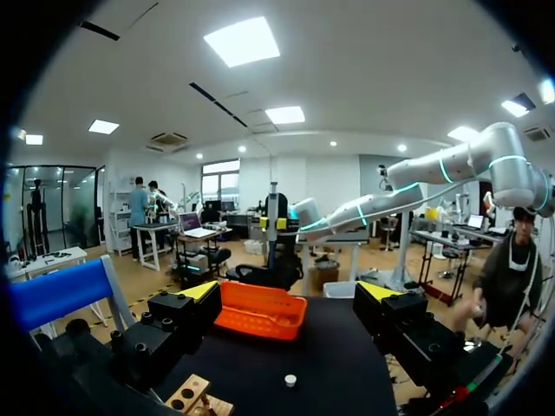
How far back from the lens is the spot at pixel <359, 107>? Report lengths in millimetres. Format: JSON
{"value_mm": 2432}
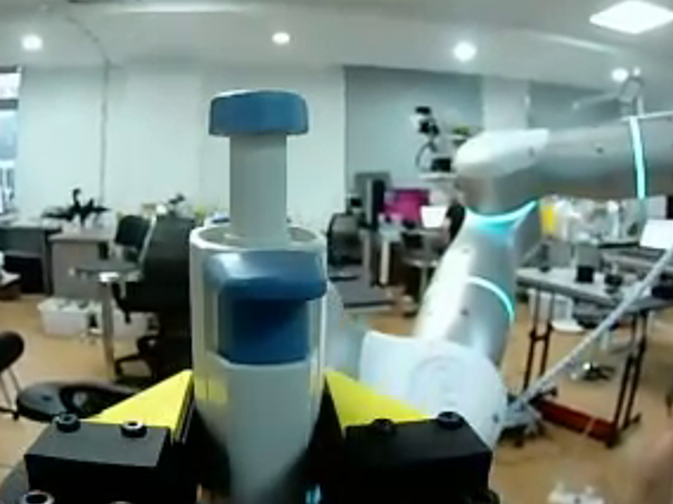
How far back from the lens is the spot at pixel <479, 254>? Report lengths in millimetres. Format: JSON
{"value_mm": 555}
